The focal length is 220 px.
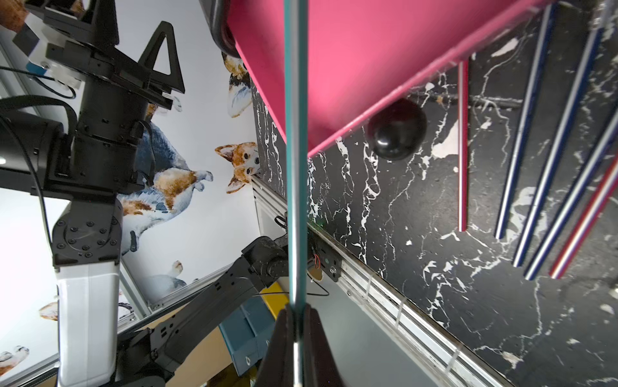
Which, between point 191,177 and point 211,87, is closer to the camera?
point 211,87

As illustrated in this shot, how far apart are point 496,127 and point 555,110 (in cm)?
3.3

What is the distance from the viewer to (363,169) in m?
0.319

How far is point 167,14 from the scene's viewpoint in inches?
17.80

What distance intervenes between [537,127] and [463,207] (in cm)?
8.2

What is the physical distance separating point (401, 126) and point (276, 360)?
4.23 inches

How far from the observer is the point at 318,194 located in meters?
0.436

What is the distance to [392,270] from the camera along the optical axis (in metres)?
0.331

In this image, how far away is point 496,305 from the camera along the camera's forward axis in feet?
0.740

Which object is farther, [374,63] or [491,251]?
[491,251]

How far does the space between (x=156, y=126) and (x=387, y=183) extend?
530mm

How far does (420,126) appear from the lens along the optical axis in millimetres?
111

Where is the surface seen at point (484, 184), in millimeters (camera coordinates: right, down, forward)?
(174, -11, 204)

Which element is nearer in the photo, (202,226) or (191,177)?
(191,177)

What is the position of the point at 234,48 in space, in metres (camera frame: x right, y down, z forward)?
(-0.054, -0.113, 0.178)

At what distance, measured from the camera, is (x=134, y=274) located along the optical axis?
609 mm

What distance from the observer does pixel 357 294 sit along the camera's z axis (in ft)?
1.371

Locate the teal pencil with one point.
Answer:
[296, 167]
